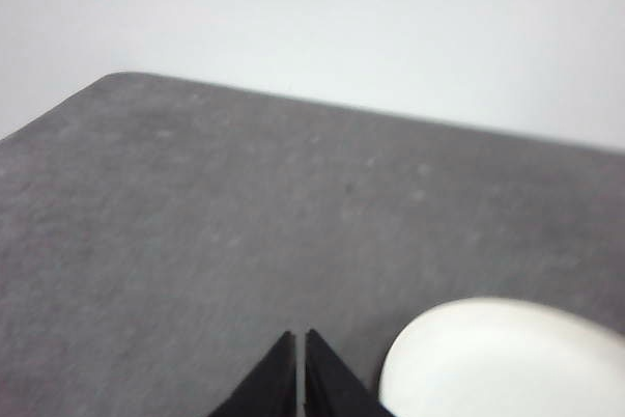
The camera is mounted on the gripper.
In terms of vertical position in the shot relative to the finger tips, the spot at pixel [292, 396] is further down.
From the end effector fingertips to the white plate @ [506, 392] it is 8.5 inches.
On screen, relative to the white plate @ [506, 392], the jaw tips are higher.
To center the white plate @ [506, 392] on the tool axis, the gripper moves 4.8 inches right and 4.8 inches down.
